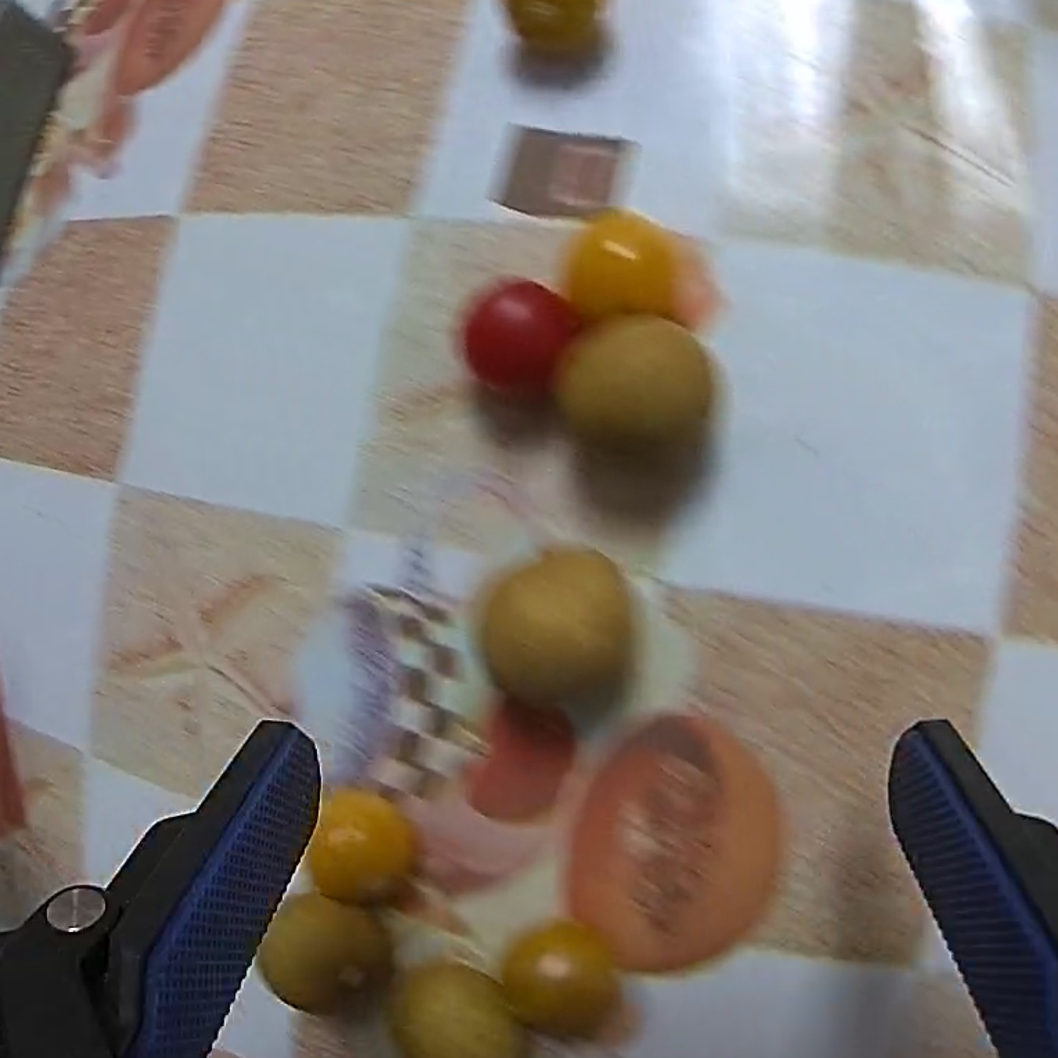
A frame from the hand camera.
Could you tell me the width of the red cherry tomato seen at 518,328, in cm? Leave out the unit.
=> 1.8
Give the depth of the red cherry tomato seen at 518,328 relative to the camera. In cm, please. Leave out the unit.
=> 14.5
